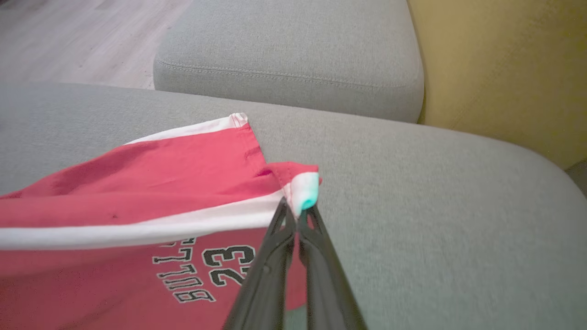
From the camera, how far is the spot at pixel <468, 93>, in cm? about 36.0 centimetres
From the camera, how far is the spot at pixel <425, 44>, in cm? about 48.3 centimetres
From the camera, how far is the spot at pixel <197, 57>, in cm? about 42.2 centimetres
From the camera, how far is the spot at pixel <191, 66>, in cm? about 42.3 centimetres
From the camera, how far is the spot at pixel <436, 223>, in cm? about 22.8 centimetres
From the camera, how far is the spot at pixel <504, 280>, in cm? about 20.1 centimetres
